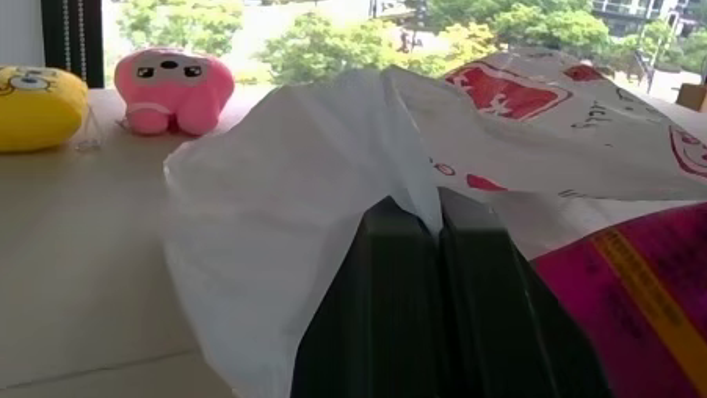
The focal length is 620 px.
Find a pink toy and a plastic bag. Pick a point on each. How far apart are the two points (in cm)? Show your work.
Pink toy: at (166, 85), depth ≈ 51.4 cm
Plastic bag: at (271, 195), depth ≈ 14.2 cm
Gap across the image ≈ 15.8 cm
Depth gap = 51.4 - 14.2 = 37.2 cm
Straight-line distance = sqrt(gap across the image^2 + depth gap^2) = sqrt(15.8^2 + 37.2^2) = 40.4 cm
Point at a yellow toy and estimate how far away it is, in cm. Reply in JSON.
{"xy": [3, 108], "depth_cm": 43.0}
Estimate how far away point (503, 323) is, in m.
0.065
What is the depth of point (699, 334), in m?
0.119
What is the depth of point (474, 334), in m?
0.064
